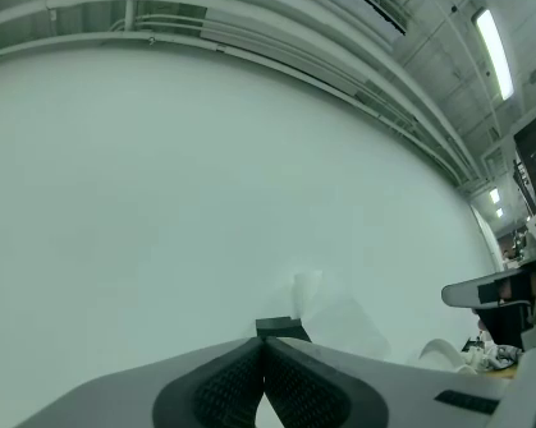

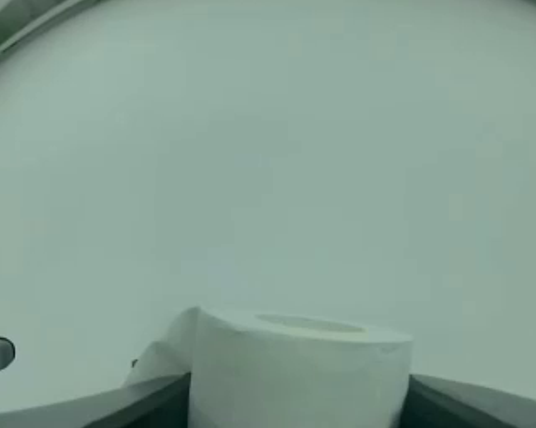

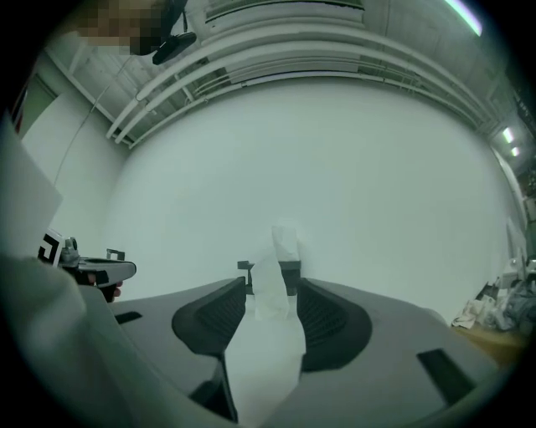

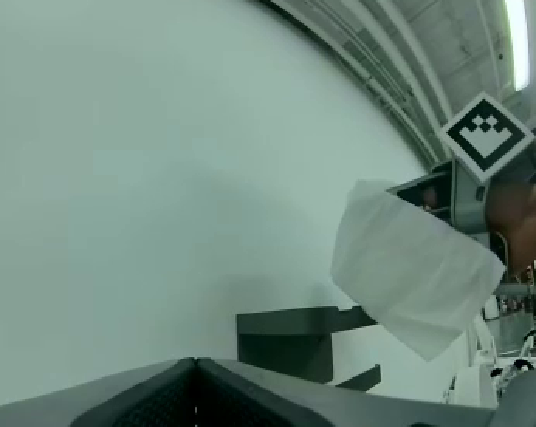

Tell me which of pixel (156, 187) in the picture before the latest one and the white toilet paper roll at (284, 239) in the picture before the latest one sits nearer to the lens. the white toilet paper roll at (284, 239) in the picture before the latest one
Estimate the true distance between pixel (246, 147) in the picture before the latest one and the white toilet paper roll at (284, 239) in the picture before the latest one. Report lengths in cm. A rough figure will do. 50 centimetres
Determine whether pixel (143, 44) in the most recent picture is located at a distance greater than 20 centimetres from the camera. yes
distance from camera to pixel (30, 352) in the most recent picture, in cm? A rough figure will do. 9 centimetres
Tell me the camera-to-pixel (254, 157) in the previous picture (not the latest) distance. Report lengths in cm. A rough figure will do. 57 centimetres
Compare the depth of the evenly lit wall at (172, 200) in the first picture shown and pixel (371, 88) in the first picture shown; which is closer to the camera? the evenly lit wall at (172, 200) in the first picture shown
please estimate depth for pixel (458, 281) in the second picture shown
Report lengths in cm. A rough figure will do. 28 centimetres
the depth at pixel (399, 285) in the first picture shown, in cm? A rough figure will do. 66 centimetres
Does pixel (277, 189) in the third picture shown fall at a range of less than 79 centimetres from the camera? yes
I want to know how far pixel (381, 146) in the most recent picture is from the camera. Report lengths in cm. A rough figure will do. 114 centimetres
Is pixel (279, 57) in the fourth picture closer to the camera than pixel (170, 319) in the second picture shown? no
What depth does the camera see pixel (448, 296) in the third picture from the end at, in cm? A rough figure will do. 27 centimetres
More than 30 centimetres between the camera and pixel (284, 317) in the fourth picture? no
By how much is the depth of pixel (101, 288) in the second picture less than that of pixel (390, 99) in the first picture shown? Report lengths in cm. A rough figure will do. 117 centimetres
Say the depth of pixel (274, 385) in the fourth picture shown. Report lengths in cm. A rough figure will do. 7 centimetres
